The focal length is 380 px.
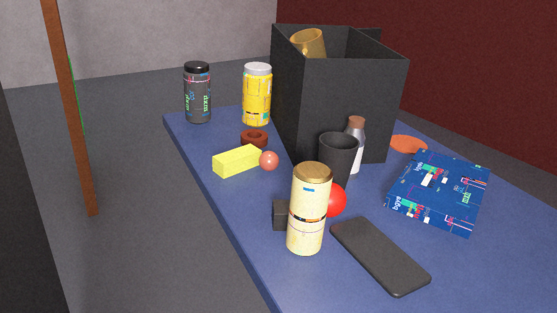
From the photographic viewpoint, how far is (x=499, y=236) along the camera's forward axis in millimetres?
621

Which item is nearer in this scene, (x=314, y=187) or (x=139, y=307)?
(x=314, y=187)

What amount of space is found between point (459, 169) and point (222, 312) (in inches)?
44.25

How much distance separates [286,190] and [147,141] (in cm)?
220.0

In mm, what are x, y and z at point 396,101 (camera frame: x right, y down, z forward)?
(229, -106, 736)

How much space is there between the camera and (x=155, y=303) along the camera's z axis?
1521 mm

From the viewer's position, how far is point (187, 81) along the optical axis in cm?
84.9

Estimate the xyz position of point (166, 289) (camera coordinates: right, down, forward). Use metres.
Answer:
(-0.464, 0.552, 1.586)

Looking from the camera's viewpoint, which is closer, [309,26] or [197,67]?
[197,67]

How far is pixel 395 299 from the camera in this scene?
1.625ft

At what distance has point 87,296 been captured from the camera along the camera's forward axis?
1526 millimetres

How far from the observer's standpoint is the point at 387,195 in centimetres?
65.7

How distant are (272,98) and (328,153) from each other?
341mm

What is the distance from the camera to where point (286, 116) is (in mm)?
807

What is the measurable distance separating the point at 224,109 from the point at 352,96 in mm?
395

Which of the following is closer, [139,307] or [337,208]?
[337,208]

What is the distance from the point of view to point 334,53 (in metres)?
0.973
